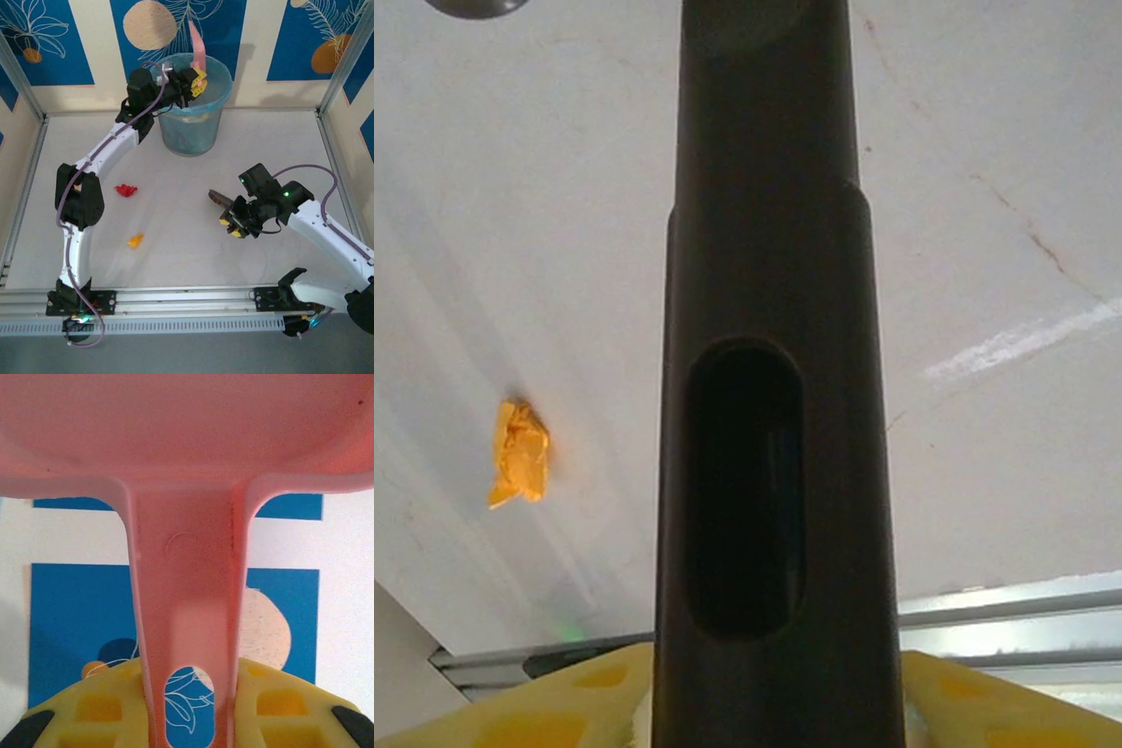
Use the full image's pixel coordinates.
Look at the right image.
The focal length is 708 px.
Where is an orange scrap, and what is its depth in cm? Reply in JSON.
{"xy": [516, 452], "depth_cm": 35.8}
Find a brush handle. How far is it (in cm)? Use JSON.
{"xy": [770, 451], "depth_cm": 7.3}
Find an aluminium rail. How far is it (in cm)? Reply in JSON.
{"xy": [1103, 602], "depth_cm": 26.0}
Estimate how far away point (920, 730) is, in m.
0.077
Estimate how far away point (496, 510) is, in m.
0.448
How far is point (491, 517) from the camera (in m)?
0.457
